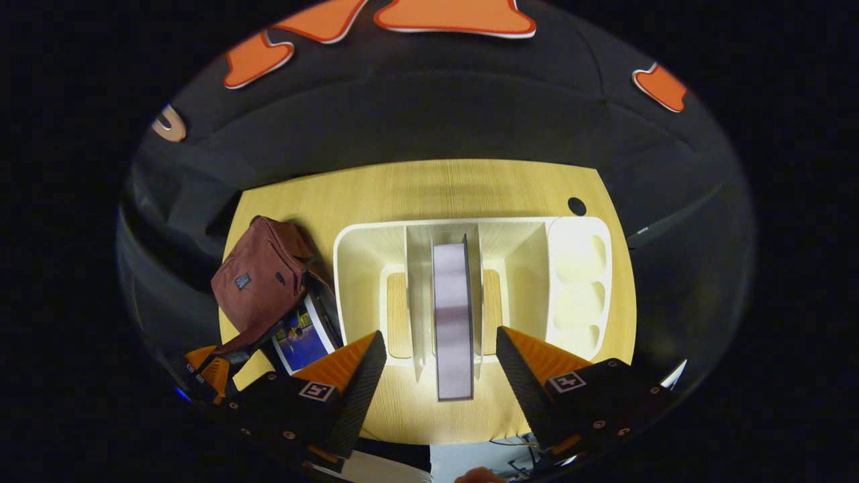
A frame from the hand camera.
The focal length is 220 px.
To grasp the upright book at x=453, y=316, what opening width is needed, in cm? 2.9 cm
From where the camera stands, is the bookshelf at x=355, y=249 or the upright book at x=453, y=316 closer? The upright book
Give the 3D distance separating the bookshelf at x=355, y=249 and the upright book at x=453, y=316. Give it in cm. 17.4 cm
